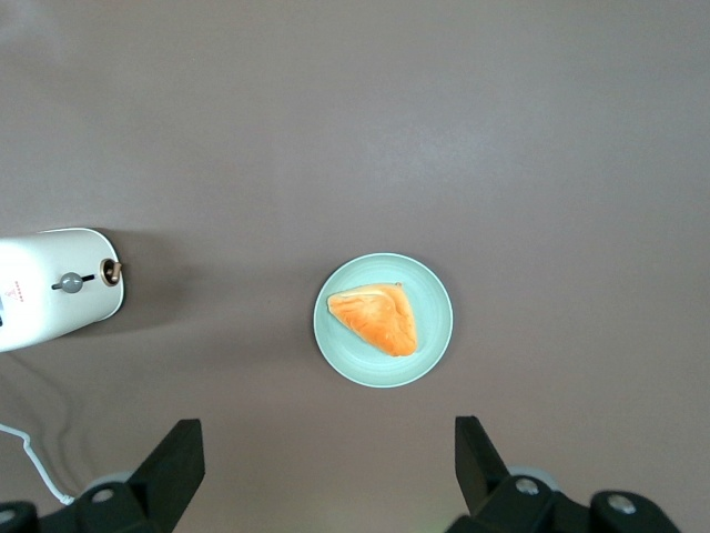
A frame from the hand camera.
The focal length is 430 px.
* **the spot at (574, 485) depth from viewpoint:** 26.4 in.
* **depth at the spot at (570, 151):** 23.6 in.
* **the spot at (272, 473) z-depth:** 26.3 in.
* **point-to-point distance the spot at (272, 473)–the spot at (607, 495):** 26.2 in.
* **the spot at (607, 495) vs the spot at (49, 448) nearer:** The spot at (607, 495).
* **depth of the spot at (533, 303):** 24.8 in.
